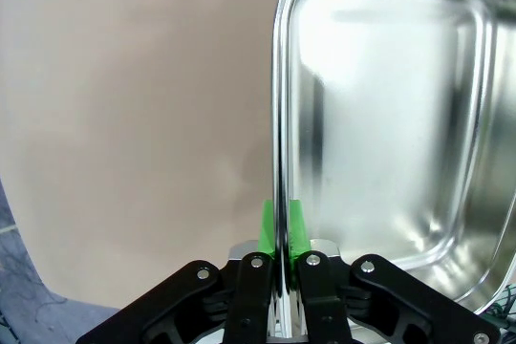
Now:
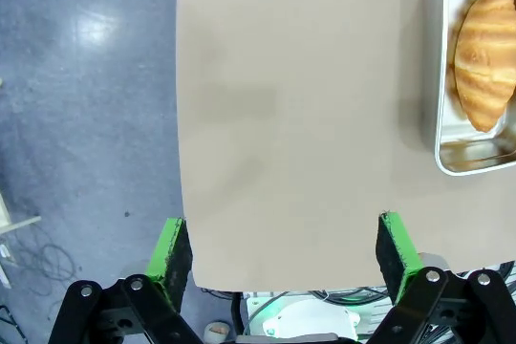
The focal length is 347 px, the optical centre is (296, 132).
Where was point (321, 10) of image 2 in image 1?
[60, 55]
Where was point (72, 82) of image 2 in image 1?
hidden
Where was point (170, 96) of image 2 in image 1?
hidden
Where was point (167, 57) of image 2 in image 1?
hidden
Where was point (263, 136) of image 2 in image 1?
[45, 171]
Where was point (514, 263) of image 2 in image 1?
hidden
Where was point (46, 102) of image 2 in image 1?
hidden
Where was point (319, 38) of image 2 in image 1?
[63, 82]
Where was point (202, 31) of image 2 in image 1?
out of view
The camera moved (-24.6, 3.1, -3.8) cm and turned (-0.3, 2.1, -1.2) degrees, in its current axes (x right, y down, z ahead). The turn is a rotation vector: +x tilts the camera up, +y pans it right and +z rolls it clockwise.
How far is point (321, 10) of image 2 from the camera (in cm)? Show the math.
Same point in image 1: (60, 55)
Lens distortion: too large to triangulate
Depth ~ 29.1 cm
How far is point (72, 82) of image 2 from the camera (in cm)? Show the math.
Same point in image 1: hidden, so can't triangulate
Depth ~ 110.7 cm
